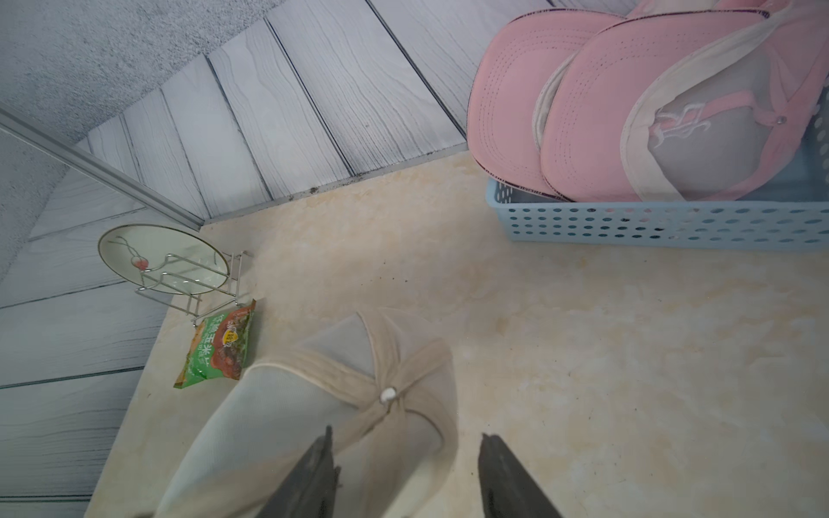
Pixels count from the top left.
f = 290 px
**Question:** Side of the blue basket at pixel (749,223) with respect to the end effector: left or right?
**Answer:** Right.

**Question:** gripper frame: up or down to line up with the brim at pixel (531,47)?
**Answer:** Up.

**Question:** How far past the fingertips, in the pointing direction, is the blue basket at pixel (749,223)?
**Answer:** Approximately 16.9 cm.

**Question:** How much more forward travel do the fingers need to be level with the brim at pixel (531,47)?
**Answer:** Approximately 30.9 cm.

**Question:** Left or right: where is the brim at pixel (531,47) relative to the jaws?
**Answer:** Right.

